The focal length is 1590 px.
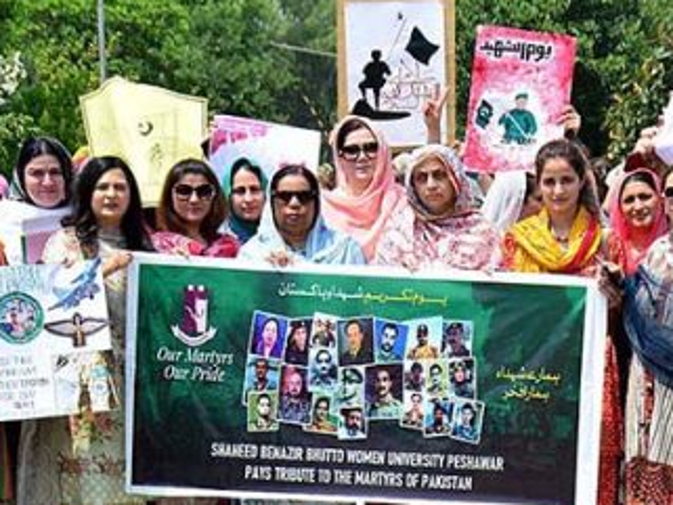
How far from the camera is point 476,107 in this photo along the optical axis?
305 inches

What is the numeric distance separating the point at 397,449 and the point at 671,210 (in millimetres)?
1501

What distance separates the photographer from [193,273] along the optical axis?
6586 millimetres

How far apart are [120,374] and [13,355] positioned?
0.53 metres

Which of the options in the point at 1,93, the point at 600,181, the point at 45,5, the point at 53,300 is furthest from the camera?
the point at 45,5

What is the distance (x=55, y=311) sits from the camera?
20.7ft

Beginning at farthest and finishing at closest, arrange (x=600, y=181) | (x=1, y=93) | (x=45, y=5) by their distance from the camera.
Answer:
(x=45, y=5)
(x=1, y=93)
(x=600, y=181)

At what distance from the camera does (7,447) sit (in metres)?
6.48

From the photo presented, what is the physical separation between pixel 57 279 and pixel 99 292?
0.17 metres

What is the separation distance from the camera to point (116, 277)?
21.6 ft

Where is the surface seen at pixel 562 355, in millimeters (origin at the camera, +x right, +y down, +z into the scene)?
(922, 419, 6422)

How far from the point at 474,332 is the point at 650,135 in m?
1.36

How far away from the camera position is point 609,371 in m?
6.42

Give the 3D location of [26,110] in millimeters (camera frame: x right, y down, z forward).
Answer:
(-6749, -3103, 34978)

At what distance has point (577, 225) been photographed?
6.49 metres

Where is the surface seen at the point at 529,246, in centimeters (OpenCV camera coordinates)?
(80, -3, 653)

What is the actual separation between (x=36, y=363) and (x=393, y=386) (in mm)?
1440

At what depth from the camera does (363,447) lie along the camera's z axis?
6542 mm

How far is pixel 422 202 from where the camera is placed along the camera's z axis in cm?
660

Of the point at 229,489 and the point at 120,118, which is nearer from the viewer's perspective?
the point at 229,489

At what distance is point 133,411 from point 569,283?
1.87 metres

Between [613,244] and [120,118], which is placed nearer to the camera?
[613,244]

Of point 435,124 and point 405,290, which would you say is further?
point 435,124
